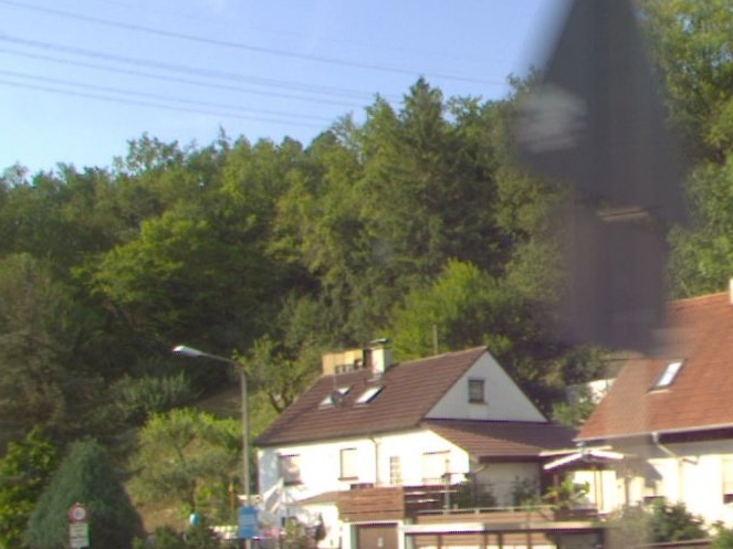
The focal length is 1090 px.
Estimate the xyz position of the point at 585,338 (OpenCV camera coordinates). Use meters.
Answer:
(0.63, 0.17, 3.13)

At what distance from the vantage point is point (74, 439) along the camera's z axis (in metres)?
47.6

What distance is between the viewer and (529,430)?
42.4m

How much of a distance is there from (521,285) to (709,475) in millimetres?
28579

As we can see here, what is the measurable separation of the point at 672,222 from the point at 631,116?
41cm

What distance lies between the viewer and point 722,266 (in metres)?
39.7

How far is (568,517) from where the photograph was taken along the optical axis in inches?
1199

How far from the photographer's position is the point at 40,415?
46.8m

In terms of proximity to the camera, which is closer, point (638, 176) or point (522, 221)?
point (638, 176)

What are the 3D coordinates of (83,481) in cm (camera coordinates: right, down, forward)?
(-971, 710, 4104)

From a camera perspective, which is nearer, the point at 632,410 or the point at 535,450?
the point at 632,410

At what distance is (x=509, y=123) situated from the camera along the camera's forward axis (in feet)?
9.59

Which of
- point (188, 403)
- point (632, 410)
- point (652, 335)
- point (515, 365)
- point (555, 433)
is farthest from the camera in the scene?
point (188, 403)

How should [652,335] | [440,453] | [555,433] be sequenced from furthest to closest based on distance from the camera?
1. [555,433]
2. [440,453]
3. [652,335]

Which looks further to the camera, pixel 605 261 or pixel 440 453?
pixel 440 453

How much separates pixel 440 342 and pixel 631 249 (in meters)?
50.9

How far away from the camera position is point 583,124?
3246 mm

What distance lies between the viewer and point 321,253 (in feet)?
270

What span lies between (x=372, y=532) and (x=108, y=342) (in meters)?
51.6

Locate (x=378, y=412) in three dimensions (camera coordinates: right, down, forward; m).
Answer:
(0.49, 5.10, 42.89)

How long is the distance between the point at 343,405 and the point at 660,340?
4278 centimetres

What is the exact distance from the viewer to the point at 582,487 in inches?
1355

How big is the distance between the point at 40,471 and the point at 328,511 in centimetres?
1086
